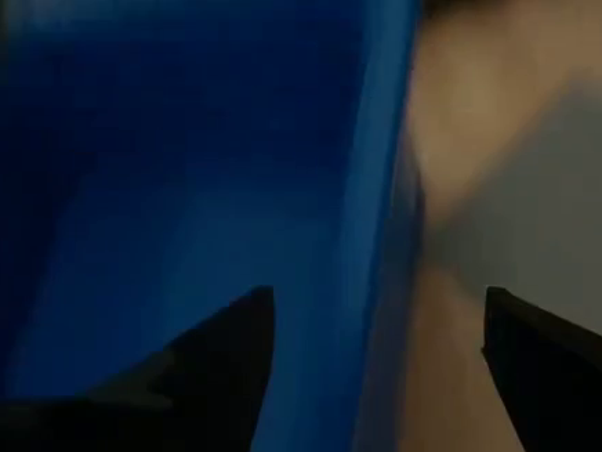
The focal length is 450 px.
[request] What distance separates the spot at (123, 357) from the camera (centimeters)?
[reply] 28.8 centimeters or so.
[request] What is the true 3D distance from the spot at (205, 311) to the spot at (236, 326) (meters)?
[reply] approx 0.206 meters
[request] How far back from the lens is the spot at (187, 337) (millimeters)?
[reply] The spot at (187, 337) sits about 76 millimeters away.
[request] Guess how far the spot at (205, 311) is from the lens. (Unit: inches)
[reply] The depth is 11.0 inches.
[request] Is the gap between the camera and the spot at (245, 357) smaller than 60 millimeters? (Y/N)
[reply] N.
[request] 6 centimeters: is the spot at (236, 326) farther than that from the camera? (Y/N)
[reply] Y.
